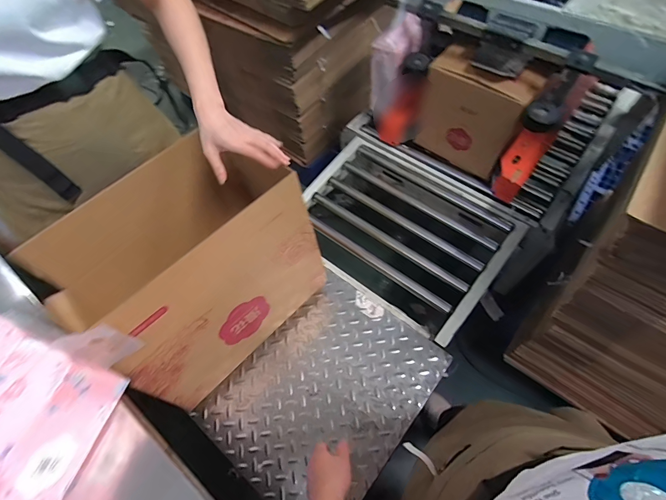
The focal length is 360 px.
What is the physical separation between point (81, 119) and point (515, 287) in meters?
1.390

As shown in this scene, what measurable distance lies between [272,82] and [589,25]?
0.910 metres

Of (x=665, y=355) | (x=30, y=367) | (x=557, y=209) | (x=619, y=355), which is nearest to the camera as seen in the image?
(x=30, y=367)

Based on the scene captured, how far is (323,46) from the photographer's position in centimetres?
119.0

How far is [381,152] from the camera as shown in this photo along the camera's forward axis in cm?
116.9

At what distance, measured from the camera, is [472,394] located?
1.255 metres

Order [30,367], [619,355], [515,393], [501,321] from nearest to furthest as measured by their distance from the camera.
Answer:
[30,367]
[619,355]
[515,393]
[501,321]

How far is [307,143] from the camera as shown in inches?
61.62

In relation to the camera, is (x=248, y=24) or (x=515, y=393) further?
(x=515, y=393)

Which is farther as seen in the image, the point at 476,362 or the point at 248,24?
the point at 476,362

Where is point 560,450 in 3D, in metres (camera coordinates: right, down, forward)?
(0.236, 0.209, 0.378)

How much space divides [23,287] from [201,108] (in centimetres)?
46.5

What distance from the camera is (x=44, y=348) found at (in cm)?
44.6

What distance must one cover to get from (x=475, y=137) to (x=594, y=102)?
2.009 ft

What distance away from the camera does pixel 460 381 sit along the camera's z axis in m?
1.271

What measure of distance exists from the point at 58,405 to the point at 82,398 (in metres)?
0.041

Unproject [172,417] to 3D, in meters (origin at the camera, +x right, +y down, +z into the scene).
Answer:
(-0.362, 0.376, 0.798)

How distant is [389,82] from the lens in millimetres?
1040

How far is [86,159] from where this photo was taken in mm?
638

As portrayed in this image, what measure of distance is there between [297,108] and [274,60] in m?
0.195

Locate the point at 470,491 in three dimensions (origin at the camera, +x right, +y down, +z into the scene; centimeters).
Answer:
(14.6, 25.7, 38.4)

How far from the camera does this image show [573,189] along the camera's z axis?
1098mm
